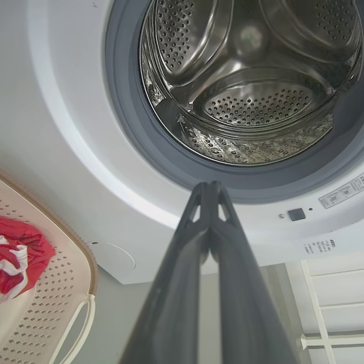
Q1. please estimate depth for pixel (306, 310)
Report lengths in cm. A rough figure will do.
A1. 170 cm

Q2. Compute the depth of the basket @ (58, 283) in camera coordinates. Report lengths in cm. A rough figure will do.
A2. 47 cm

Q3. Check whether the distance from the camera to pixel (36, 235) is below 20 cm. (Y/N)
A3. N

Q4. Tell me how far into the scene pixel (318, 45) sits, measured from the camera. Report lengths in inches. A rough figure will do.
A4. 21 in

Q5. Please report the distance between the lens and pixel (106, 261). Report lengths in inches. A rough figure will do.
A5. 22 in

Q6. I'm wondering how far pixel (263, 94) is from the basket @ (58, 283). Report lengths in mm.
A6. 632 mm

